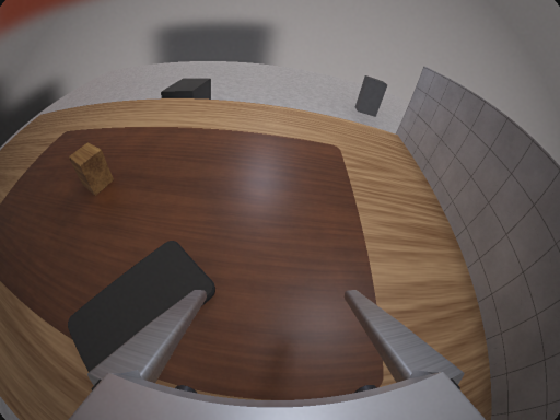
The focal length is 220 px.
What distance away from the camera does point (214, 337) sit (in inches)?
5.91

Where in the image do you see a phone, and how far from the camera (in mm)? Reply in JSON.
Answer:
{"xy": [136, 302], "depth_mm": 147}

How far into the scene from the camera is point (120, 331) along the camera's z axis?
12.6cm

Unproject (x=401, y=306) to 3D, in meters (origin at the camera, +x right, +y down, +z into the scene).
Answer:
(0.130, 0.103, 0.187)

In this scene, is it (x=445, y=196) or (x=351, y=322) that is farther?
(x=445, y=196)

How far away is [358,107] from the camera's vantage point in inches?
93.04

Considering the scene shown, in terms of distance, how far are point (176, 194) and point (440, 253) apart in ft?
1.199

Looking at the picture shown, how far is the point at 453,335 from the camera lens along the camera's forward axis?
0.162m

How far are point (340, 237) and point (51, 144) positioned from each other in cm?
65.4

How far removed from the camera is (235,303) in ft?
0.569

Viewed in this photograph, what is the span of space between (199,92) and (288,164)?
1715 mm

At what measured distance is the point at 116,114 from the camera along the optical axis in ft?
1.289

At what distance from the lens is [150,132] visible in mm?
338

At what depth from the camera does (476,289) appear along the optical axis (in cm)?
20.1

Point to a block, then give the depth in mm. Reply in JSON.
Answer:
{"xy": [91, 167], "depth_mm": 201}

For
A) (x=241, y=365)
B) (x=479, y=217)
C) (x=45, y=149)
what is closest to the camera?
(x=241, y=365)

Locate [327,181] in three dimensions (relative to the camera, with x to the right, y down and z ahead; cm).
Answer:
(6.9, -4.2, 30.3)

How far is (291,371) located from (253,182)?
8.74 inches

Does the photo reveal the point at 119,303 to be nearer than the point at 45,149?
Yes
